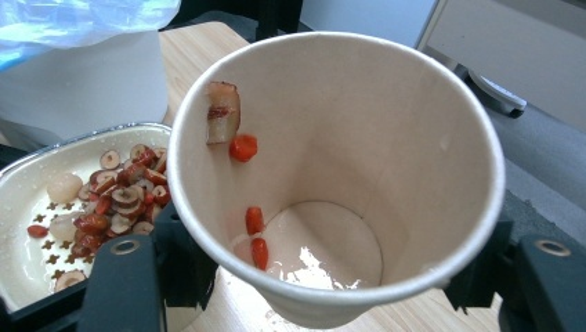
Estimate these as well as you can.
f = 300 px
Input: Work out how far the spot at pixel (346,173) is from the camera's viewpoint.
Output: Maybe 15.2 centimetres.
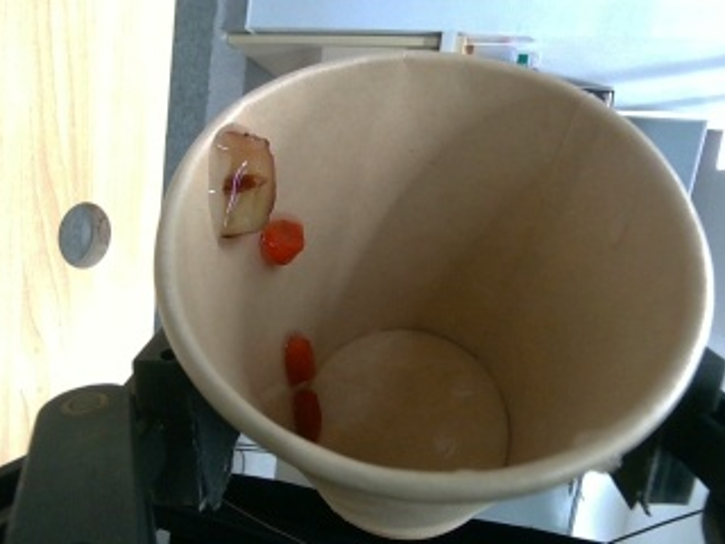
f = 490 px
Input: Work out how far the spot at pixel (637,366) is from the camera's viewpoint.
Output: Maybe 7.0 centimetres.
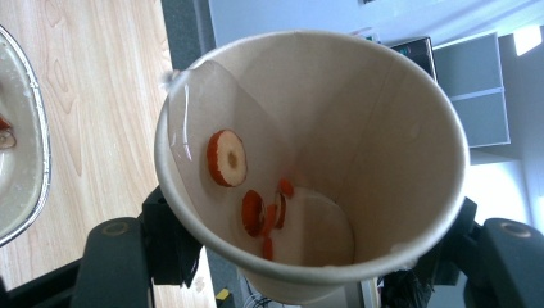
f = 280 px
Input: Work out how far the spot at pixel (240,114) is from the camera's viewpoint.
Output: Maybe 10.9 centimetres.
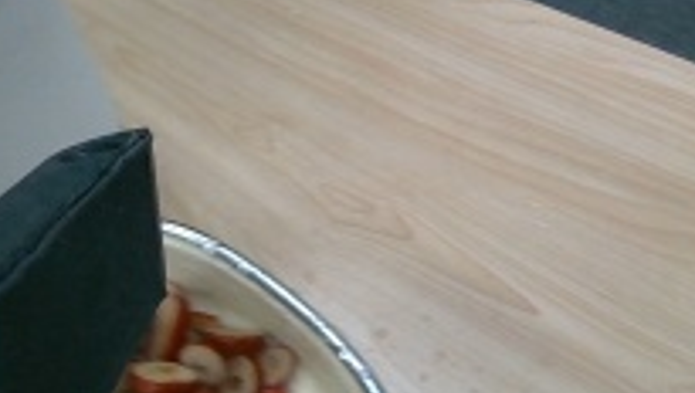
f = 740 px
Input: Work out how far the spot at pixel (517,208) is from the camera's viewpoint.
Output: Maybe 37.1 centimetres.
